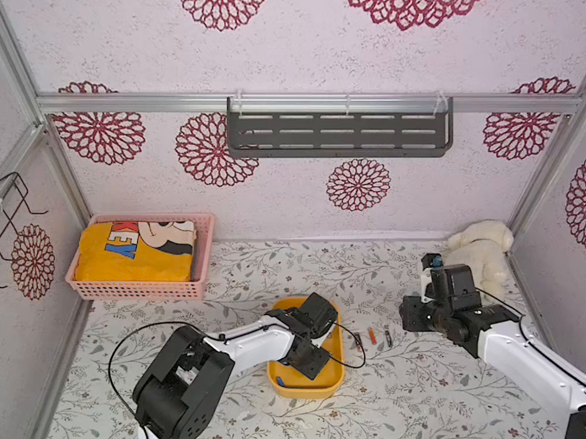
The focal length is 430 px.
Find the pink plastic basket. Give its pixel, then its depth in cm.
(117, 255), 109.7 cm
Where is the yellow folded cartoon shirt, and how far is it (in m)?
(163, 250), 1.124 m
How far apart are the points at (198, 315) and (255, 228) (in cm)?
32.4
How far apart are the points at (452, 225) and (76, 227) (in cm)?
105.5
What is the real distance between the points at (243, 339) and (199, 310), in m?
0.499
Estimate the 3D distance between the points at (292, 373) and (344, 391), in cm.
12.3
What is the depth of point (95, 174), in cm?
111.1
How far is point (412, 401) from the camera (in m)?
0.939
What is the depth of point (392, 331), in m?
1.056
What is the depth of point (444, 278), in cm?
70.8
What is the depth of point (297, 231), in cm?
126.3
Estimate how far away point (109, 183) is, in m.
1.127
